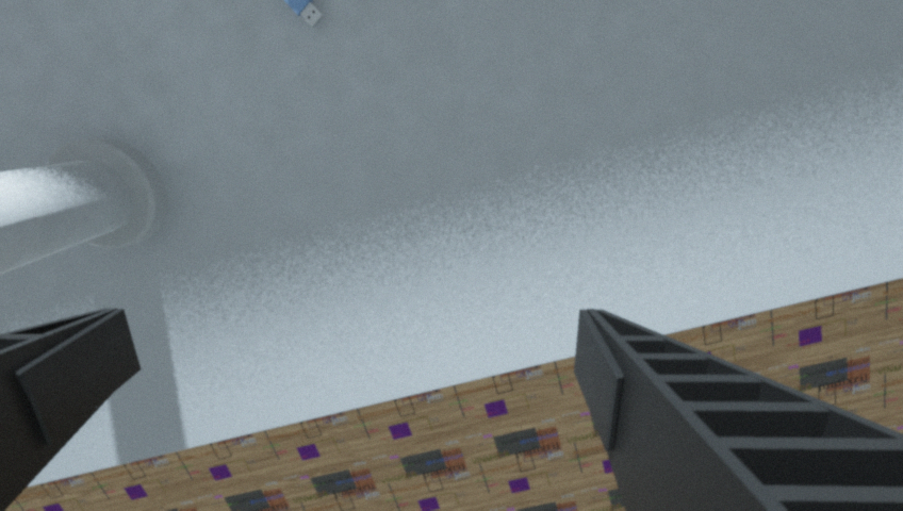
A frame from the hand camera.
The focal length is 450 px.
<question>Quick one: fingertip distance to the USB stick?</question>
<answer>approx. 31.3cm</answer>
<question>Is the spot at (x=580, y=262) located on the left relative to the gripper in this image?</question>
<answer>no</answer>
<question>Shift needed to aim at the spot at (x=538, y=122), excluding any forward motion?</question>
<answer>right by 8.5cm and up by 3.4cm</answer>
